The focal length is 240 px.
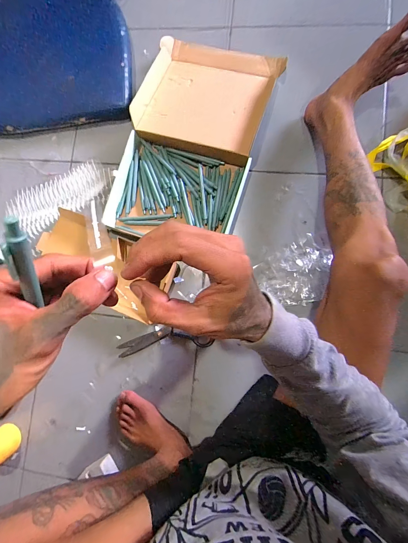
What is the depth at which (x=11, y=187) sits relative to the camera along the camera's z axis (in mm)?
663

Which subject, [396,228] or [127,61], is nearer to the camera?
[396,228]

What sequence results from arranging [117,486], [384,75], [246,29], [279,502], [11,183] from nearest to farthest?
[279,502]
[117,486]
[384,75]
[246,29]
[11,183]

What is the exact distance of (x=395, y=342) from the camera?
0.34 meters

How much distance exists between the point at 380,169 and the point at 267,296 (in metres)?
0.53

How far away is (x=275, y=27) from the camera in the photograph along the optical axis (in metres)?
0.57

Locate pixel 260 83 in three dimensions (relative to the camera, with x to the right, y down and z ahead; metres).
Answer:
(0.138, -0.461, 0.587)

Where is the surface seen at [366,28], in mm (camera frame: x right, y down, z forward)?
(317, -473, 466)

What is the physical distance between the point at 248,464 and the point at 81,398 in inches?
17.16

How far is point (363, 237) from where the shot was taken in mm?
362

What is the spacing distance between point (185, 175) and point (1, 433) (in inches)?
28.97

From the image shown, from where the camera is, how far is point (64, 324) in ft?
0.50

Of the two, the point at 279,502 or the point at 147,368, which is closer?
the point at 279,502

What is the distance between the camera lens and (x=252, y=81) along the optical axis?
595mm

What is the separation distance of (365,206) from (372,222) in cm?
3.7

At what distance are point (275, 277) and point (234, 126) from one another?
0.37m

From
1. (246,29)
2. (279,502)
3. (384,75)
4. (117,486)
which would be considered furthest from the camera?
(246,29)

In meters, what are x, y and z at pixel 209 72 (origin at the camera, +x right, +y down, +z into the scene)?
(0.014, -0.513, 0.618)

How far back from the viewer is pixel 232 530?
231 mm

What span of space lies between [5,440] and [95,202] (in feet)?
1.97

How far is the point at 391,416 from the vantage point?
0.28 meters

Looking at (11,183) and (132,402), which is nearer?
(132,402)

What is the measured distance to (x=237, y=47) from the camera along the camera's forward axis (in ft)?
2.07
